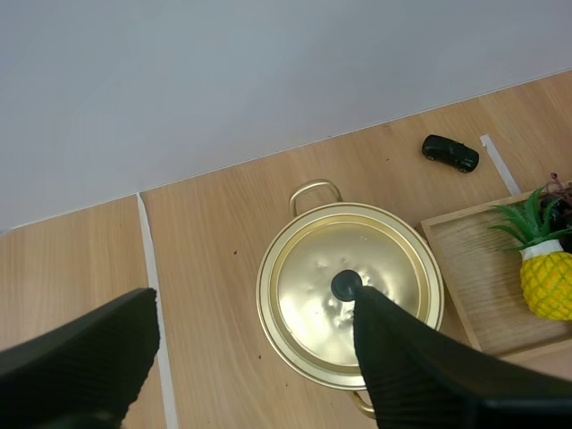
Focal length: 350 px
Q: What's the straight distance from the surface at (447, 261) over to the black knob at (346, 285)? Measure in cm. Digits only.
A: 15.4
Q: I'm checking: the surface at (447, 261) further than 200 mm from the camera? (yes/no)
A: Yes.
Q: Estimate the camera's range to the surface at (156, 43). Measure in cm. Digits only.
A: 27.1
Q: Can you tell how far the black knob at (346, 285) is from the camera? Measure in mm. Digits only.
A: 299
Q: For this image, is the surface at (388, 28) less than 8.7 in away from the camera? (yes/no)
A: No.
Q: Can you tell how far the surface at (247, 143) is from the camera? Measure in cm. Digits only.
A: 43.3
